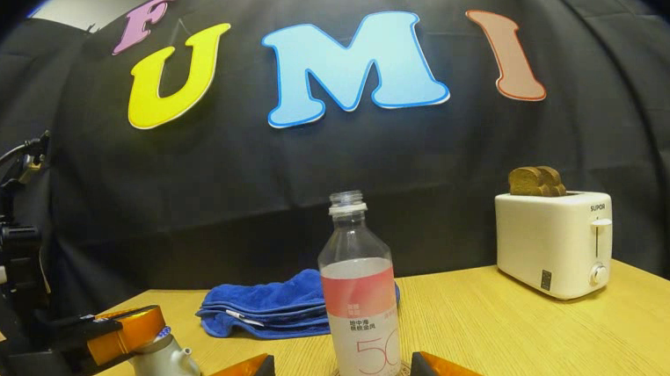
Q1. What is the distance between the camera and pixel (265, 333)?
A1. ~0.342 meters.

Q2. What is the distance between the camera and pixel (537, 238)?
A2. ~0.342 meters.

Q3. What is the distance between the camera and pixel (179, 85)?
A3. ~0.623 meters.

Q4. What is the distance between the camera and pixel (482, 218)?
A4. ~0.512 meters.

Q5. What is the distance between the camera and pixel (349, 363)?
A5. ~0.191 meters.

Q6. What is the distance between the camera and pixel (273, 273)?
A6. ~0.580 meters.

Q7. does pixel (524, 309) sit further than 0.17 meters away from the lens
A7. Yes.

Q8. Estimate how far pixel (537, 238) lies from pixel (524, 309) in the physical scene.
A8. ~0.125 meters.

